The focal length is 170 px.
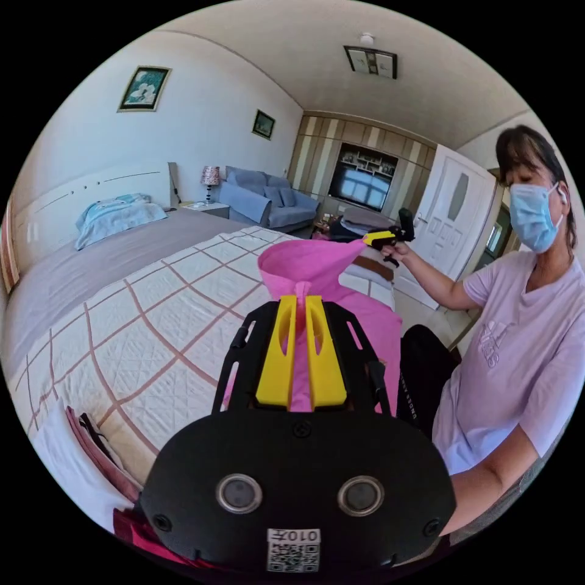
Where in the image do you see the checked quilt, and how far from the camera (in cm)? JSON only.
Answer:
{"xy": [153, 342], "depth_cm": 32.0}

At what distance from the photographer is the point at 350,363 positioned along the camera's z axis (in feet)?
0.242

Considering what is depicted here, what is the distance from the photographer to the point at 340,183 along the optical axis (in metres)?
3.329

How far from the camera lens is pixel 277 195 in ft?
9.014

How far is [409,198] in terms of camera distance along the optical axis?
2.754m

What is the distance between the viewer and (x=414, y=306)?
6.889 ft

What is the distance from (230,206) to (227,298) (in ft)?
6.651

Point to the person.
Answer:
[518, 353]

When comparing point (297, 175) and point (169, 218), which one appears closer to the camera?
point (169, 218)

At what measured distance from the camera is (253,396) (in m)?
0.063

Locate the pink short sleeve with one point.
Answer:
[305, 261]

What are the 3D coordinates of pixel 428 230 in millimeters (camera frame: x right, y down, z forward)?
(1708, -865, 1675)

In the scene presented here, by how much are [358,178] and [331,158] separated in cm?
74.3

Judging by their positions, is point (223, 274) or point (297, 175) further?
point (297, 175)

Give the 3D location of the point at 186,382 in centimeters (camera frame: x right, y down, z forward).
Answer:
(-21.6, 16.7, 27.7)

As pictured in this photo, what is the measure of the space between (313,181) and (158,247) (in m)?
3.783

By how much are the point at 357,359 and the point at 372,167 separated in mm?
4475

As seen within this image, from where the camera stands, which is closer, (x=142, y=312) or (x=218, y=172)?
(x=142, y=312)

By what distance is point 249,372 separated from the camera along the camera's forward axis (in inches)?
2.76

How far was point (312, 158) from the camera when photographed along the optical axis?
3093 mm
